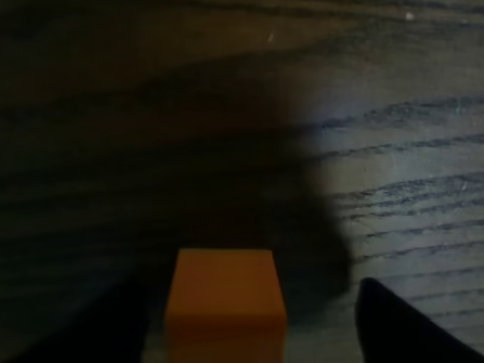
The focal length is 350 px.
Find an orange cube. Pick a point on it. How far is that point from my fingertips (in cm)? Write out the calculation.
Where the fingertips would meet: at (249, 298), depth ~ 9.7 cm
Orange cube: at (225, 318), depth ~ 6.8 cm
Ahead = object depth - fingertip depth = 6.8 - 9.7 = -2.9 cm
Right of the fingertips ~ -0.5 cm
Down from the fingertips ~ -0.7 cm
Total distance = sqrt(ahead**2 + right**2 + down**2) = sqrt((-2.9)**2 + (-0.5)**2 + (-0.7)**2) = 3.0 cm
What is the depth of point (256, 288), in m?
0.076
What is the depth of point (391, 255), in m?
0.097
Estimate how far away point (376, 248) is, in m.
0.096
